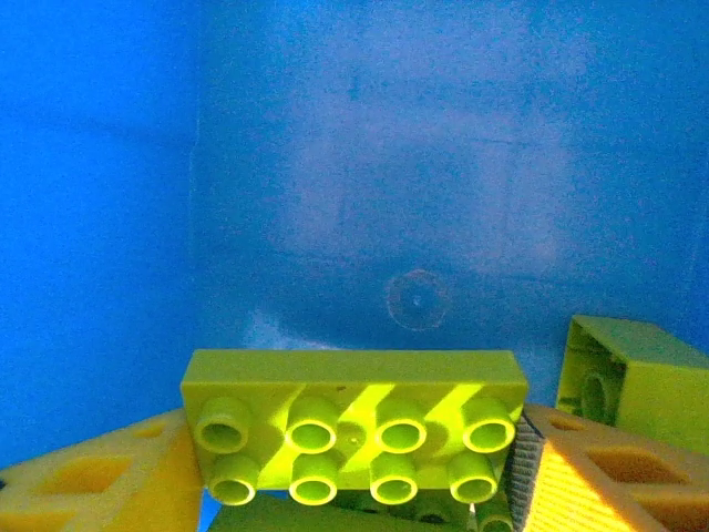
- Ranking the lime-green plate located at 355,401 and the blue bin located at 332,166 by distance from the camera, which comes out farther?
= blue bin
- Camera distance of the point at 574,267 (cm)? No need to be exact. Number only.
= 11
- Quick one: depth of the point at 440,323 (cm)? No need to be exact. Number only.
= 12
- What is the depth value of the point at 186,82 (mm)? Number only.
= 109
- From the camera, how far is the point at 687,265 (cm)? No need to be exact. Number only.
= 10
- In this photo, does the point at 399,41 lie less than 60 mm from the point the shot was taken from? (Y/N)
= N
